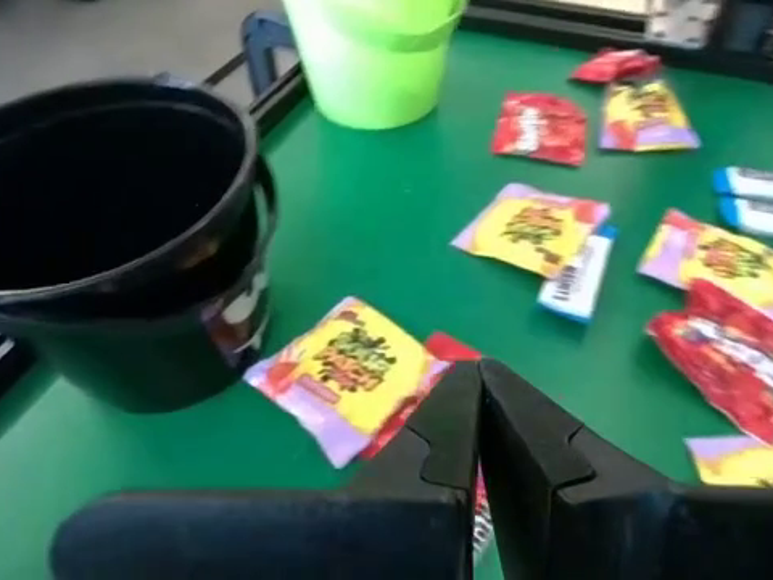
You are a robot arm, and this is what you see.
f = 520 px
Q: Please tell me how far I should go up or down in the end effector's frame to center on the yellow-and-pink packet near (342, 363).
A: It's 7.4 cm down in the gripper's frame.
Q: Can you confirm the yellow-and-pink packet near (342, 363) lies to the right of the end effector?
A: No.
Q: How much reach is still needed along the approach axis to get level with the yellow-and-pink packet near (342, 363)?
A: Something like 15.2 cm.
